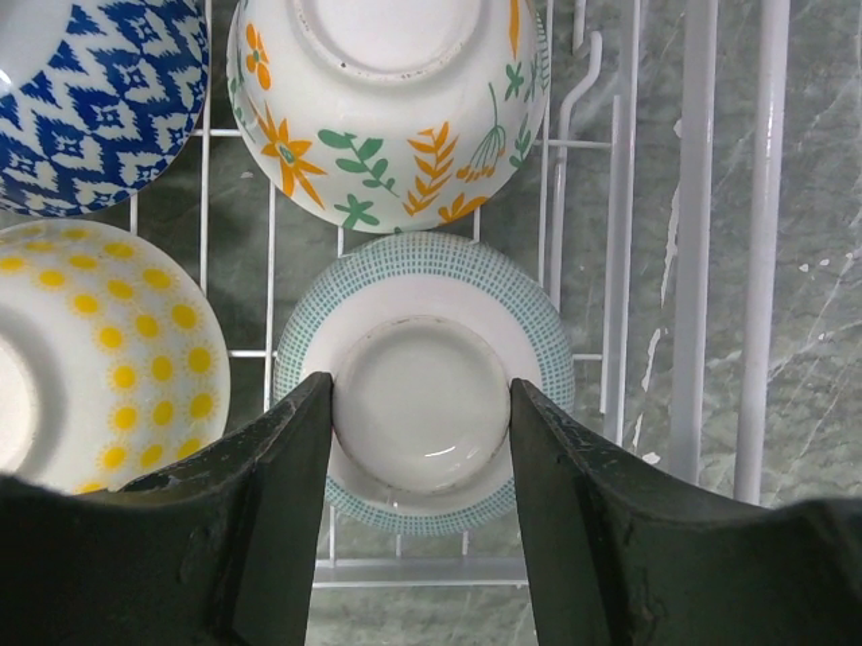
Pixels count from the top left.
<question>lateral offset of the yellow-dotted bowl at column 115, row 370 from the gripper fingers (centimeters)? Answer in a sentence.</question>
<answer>The TCP must translate sideways to align with the yellow-dotted bowl at column 115, row 370, by 9.5 cm to the left.</answer>
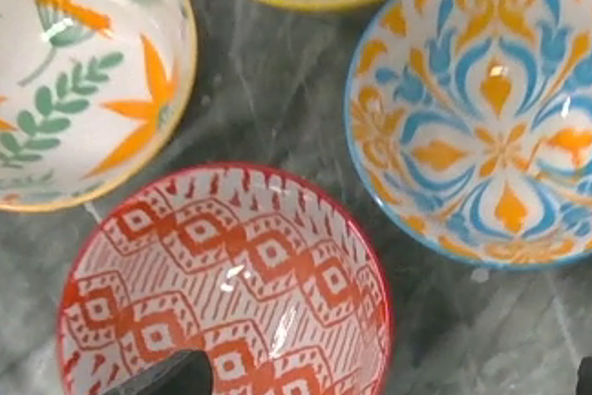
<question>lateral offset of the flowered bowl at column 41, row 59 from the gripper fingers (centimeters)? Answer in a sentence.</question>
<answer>The TCP must translate sideways to align with the flowered bowl at column 41, row 59, by 16.1 cm to the left.</answer>
